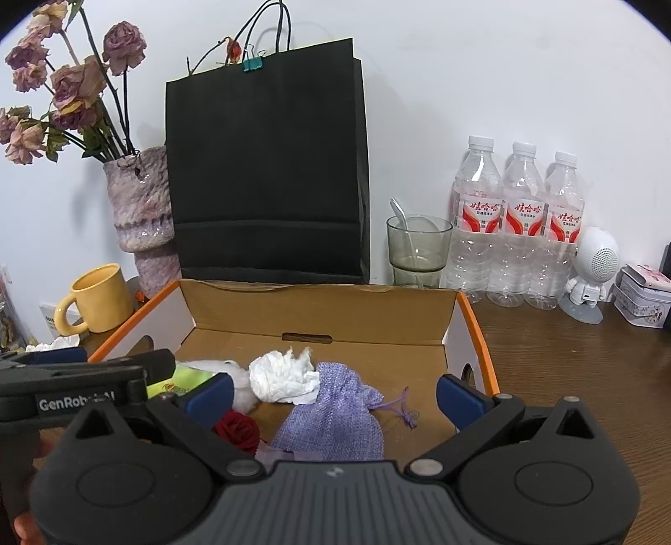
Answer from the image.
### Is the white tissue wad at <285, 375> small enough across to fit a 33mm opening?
no

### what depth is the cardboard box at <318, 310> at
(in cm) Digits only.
33.7

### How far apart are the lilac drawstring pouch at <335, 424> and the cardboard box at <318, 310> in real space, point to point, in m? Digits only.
0.140

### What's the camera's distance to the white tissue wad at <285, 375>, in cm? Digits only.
25.2

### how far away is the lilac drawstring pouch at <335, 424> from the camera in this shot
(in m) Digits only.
0.226

